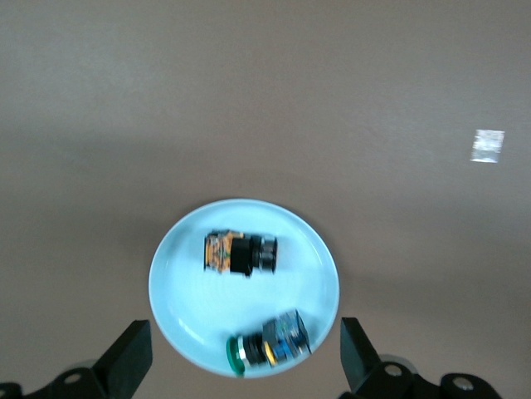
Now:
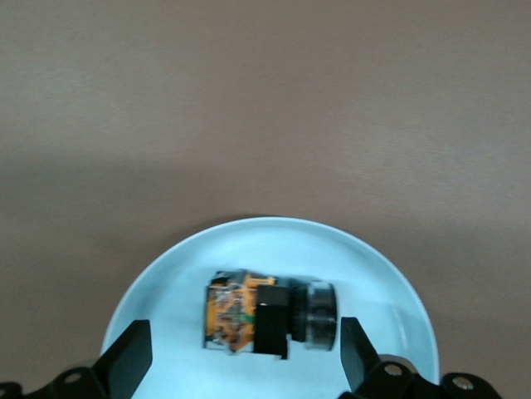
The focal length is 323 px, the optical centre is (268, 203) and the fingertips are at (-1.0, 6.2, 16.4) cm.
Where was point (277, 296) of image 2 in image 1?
[243, 244]
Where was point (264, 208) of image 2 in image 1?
[239, 192]
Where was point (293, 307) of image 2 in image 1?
[252, 250]
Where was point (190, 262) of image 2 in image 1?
[197, 223]
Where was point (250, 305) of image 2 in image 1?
[229, 248]
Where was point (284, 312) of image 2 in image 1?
[247, 252]
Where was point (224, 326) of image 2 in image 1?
[215, 259]
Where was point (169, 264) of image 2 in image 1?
[185, 224]
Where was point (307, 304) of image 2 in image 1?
[260, 248]
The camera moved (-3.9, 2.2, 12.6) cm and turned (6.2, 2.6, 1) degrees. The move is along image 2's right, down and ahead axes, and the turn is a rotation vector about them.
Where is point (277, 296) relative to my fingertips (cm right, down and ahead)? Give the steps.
Match in image 1: (243, 244)
Lens distortion: small
With the camera's turn undone = (243, 244) rotated by (-6.2, -2.6, -1) degrees = (229, 281)
Disparity in x = 229 - 277 = -48 px
Pixels from centre = 229 - 268 = -39 px
Depth = (focal length * move right - pixels from centre * move ahead) / disparity = (323 * (-3.9) - (-39) * 12.6) / (-48) = (-1259.7 - (-491.4)) / (-48) = -768.3 / (-48) = 16.0 cm
Right of the camera = (x - centre x) * depth / focal length = (277 - 268) * 16.0 / 323 = 0.4 cm
Down from the camera = (y - centre y) * depth / focal length = (296 - 203) * 16.0 / 323 = 4.6 cm
From the fingertips = (right, down, depth) - fingertips = (0.4, 4.6, 16.0) - (-1.0, 6.2, 16.4) = (1.4, -1.6, -0.4) cm
Between the fingers? maybe
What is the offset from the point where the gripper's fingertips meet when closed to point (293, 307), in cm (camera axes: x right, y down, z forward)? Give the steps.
Match in image 1: (252, 250)
Lens distortion: small
With the camera's turn undone = (252, 250) rotated by (-6.2, -2.6, -1) degrees = (238, 287)
Disparity in x = 238 - 293 = -55 px
Pixels from centre = 238 - 268 = -30 px
Depth = (focal length * move right - pixels from centre * move ahead) / disparity = (323 * (-3.9) - (-30) * 12.6) / (-55) = (-1259.7 - (-378)) / (-55) = -881.7 / (-55) = 16.0 cm
Right of the camera = (x - centre x) * depth / focal length = (293 - 268) * 16.0 / 323 = 1.2 cm
Down from the camera = (y - centre y) * depth / focal length = (307 - 203) * 16.0 / 323 = 5.2 cm
From the fingertips = (right, down, depth) - fingertips = (1.2, 5.2, 16.0) - (-1.0, 6.2, 16.4) = (2.2, -1.0, -0.4) cm
Between the fingers? maybe
